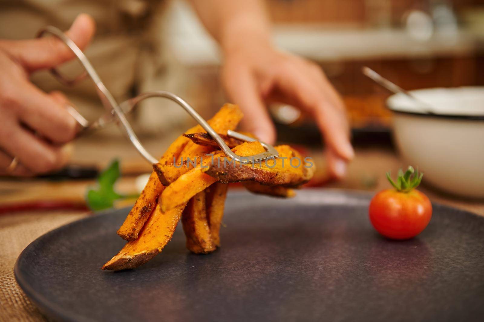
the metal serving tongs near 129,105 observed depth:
39.8 cm
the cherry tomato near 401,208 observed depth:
38.8 cm
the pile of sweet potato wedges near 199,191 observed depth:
34.1 cm
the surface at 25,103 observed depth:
43.3 cm
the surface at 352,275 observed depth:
33.8 cm
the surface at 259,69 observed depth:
56.9 cm
